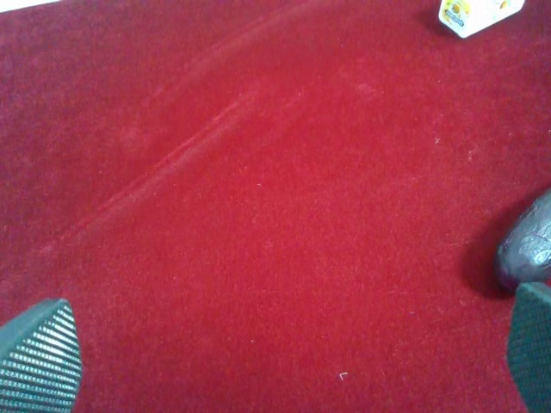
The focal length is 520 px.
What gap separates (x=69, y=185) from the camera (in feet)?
1.486

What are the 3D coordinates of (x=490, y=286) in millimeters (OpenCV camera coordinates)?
(155, 57, 386)

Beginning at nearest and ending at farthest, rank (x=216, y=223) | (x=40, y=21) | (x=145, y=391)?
(x=145, y=391) < (x=216, y=223) < (x=40, y=21)

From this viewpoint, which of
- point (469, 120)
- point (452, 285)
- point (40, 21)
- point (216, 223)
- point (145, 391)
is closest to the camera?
point (145, 391)

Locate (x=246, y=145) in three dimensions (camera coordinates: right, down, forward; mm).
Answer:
(-28, -56, 469)

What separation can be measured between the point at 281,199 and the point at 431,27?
261mm

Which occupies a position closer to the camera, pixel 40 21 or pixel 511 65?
pixel 511 65

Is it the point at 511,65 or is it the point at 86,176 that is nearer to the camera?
the point at 86,176

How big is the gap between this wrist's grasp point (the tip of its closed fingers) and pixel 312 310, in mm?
266

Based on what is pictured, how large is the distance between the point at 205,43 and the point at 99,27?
0.120 meters

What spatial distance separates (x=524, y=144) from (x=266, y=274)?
0.824 feet

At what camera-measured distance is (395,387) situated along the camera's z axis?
350 millimetres

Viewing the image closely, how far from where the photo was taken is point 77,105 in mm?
505

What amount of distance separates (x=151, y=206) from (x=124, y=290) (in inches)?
3.00

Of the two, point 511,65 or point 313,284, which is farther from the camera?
point 511,65

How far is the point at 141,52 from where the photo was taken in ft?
1.782

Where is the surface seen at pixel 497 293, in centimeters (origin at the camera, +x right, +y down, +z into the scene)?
(15.8, 6.2, 38.3)

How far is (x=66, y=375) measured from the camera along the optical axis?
0.372 feet

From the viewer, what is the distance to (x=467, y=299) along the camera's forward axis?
0.381 metres

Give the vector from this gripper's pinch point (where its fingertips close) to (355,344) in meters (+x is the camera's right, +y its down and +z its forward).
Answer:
(0.050, 0.067, 0.247)

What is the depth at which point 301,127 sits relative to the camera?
0.478 meters

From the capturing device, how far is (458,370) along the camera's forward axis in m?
0.354

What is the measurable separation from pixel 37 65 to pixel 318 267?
1.187ft

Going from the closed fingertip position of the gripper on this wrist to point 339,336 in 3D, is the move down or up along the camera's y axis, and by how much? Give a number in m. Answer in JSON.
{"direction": "down", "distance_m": 0.063}

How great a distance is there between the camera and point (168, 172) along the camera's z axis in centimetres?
45.6

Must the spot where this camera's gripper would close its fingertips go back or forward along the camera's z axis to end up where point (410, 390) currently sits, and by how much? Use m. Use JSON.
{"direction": "forward", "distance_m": 0.229}

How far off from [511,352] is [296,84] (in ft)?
1.374
